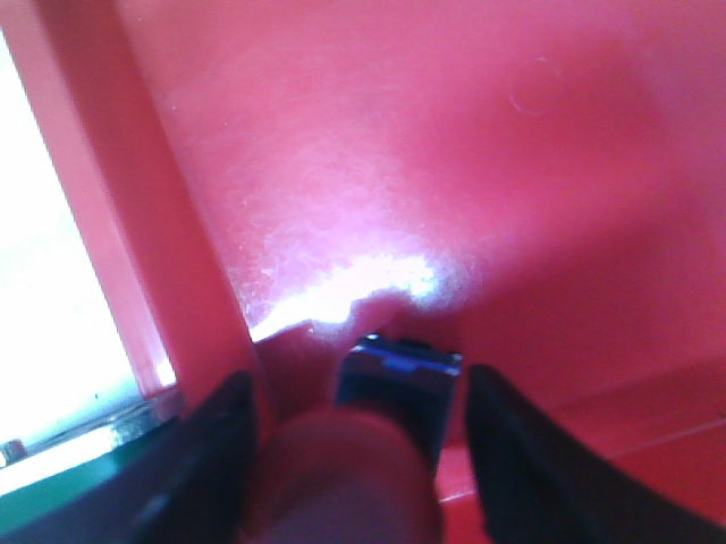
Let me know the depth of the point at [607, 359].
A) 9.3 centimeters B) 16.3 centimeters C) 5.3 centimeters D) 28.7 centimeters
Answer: B) 16.3 centimeters
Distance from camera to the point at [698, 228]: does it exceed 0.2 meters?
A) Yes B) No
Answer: B) No
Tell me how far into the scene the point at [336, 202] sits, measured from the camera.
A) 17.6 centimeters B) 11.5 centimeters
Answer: A) 17.6 centimeters
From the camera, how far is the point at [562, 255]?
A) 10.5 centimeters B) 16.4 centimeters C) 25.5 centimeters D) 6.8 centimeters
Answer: B) 16.4 centimeters
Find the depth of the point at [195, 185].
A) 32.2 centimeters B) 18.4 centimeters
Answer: B) 18.4 centimeters
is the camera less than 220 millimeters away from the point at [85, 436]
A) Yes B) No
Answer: A) Yes
